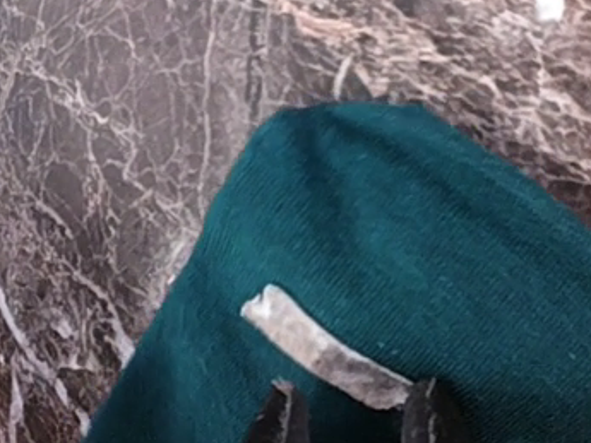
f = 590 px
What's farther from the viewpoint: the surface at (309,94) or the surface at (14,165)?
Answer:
the surface at (14,165)
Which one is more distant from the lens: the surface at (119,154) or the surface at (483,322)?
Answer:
the surface at (119,154)
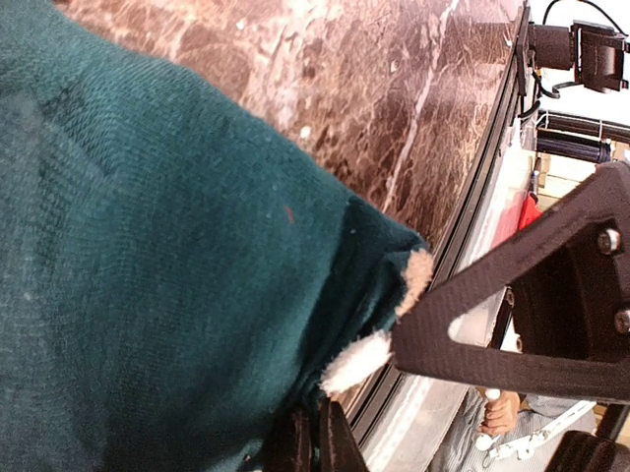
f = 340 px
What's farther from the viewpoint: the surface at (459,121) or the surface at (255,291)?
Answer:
the surface at (459,121)
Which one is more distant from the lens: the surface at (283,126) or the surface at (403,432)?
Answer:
the surface at (403,432)
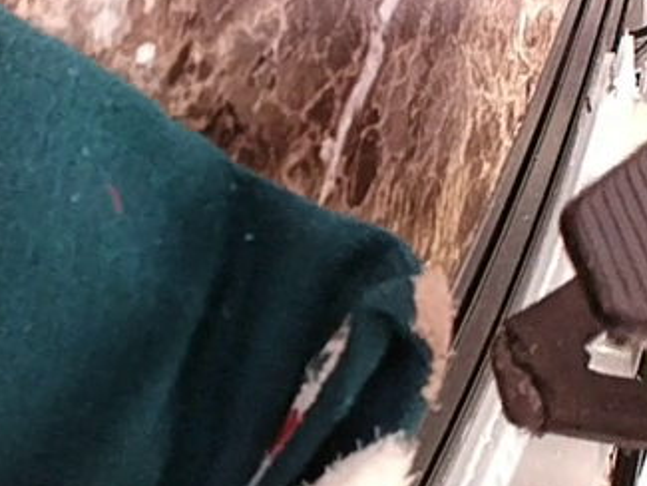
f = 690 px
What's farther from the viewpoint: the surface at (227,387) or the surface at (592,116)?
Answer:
the surface at (592,116)
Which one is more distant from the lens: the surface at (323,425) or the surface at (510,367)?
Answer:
the surface at (510,367)
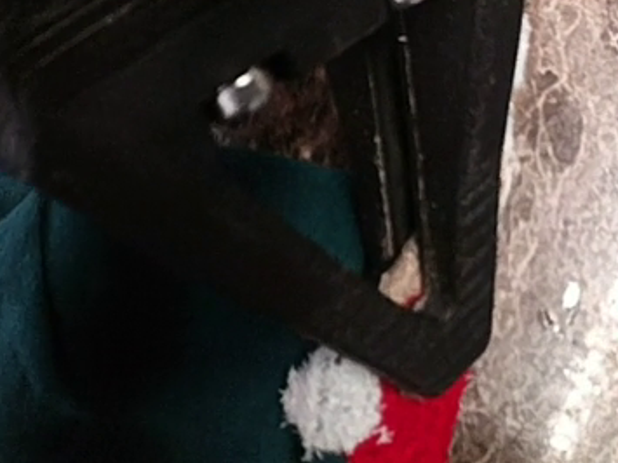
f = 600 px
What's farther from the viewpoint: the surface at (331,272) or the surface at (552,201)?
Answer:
the surface at (552,201)
